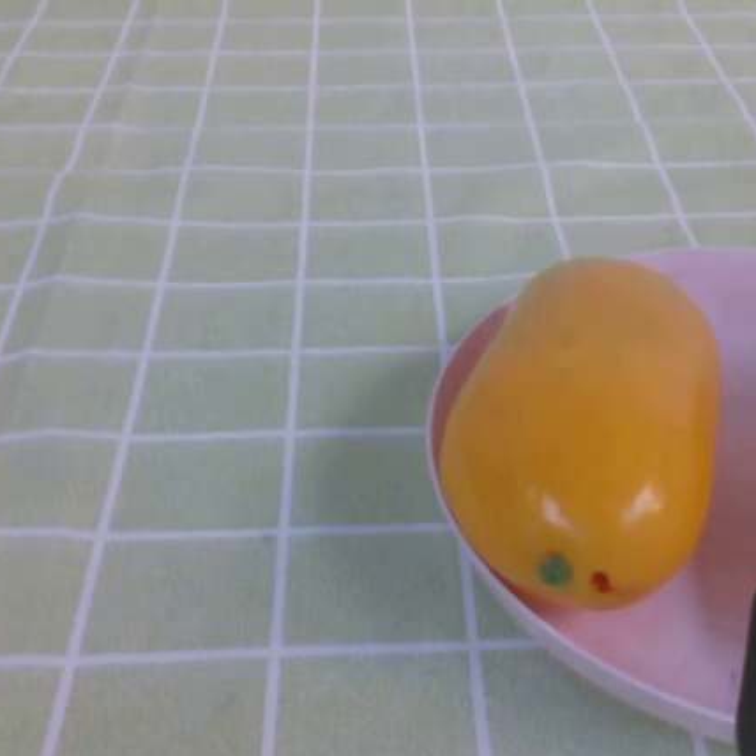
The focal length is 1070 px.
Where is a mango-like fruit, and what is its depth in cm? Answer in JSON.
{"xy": [576, 467], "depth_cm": 22.6}
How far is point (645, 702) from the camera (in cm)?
23.0
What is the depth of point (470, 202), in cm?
41.5
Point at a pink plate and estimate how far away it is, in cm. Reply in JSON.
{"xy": [666, 654], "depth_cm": 25.5}
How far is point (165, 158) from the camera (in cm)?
44.1
